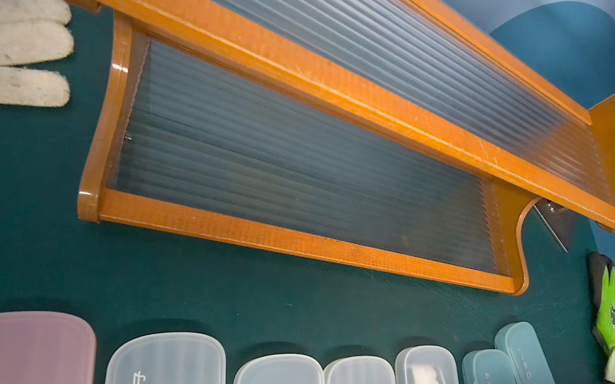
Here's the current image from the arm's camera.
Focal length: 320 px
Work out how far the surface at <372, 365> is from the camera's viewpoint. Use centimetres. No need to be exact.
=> approximately 28 cm
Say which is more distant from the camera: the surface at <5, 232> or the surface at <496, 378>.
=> the surface at <496, 378>
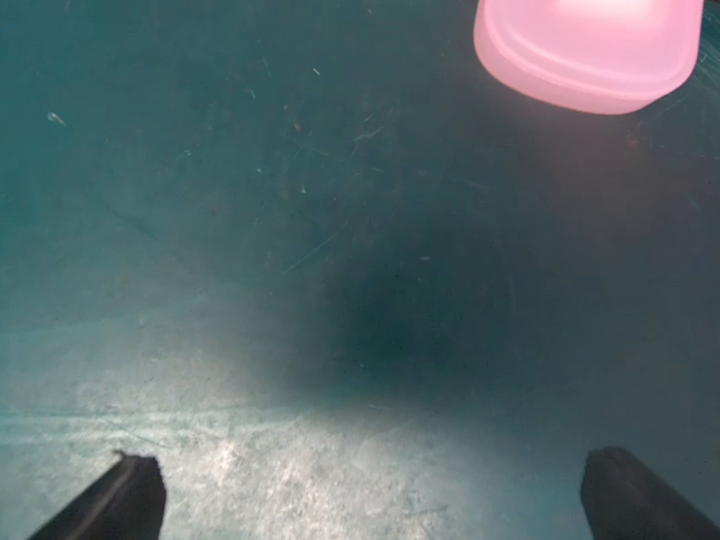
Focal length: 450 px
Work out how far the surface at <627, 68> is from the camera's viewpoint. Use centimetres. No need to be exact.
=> approximately 15 cm
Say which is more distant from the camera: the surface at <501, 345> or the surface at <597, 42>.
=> the surface at <501, 345>
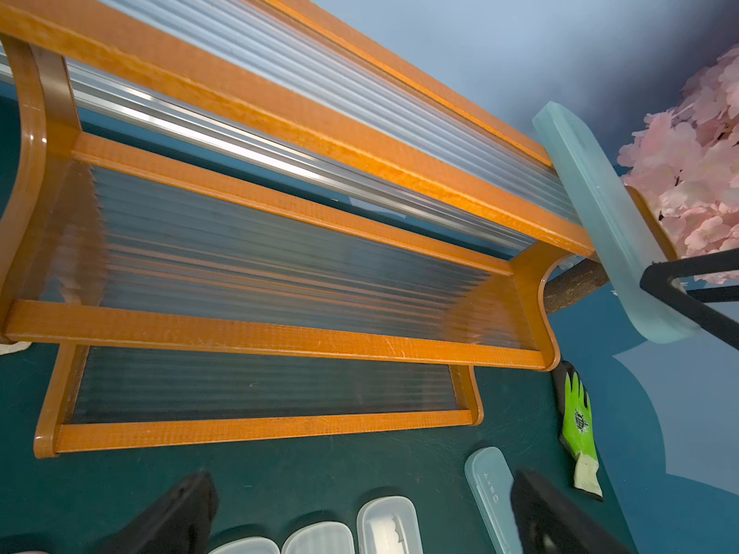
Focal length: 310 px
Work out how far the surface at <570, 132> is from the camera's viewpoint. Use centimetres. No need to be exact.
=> approximately 27 cm
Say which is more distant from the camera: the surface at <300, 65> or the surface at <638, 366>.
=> the surface at <638, 366>
